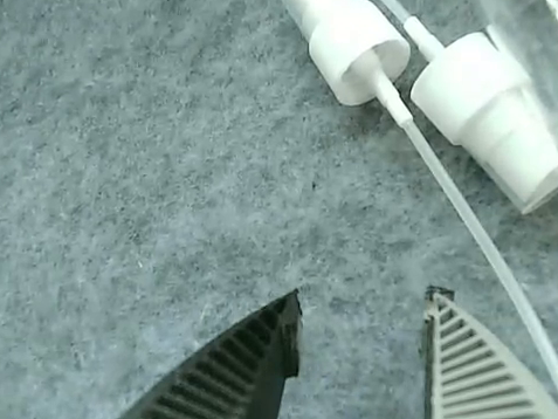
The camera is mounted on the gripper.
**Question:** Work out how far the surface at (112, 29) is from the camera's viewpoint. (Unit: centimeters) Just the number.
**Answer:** 19

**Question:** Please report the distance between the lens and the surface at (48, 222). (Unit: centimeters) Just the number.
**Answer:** 19

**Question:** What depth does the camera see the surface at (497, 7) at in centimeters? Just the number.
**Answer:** 14

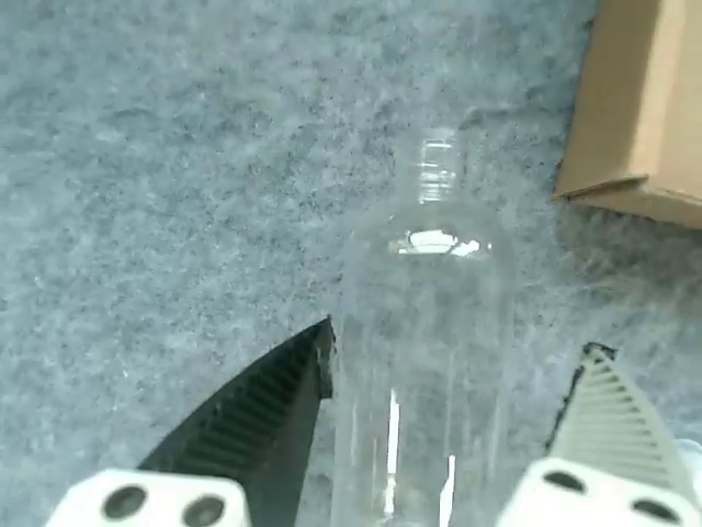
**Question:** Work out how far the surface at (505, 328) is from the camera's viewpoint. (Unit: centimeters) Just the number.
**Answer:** 14

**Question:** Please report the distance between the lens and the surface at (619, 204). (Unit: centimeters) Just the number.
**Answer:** 13

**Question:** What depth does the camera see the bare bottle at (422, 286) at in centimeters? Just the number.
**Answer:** 14

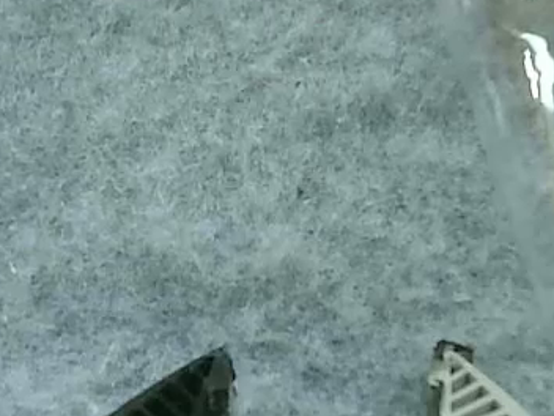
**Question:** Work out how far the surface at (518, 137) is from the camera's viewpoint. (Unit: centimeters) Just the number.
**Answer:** 13

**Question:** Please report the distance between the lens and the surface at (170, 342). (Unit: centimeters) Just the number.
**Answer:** 14

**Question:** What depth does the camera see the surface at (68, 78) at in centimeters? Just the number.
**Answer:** 15

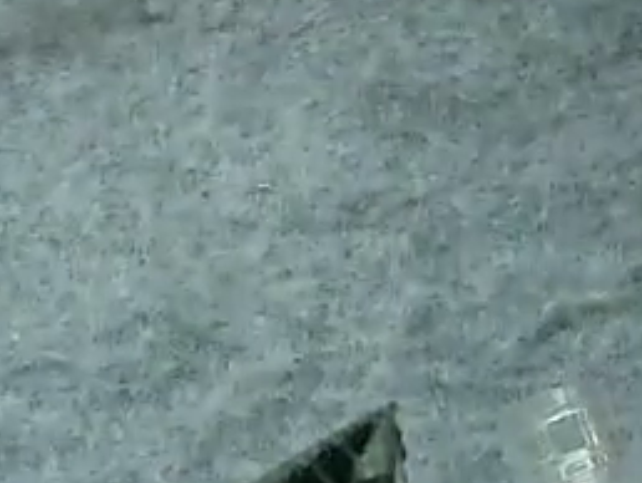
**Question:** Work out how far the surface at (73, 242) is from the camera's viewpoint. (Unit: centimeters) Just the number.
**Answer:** 23

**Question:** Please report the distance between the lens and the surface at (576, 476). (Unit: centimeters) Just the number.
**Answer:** 19

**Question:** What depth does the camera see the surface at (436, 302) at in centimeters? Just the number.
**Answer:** 21

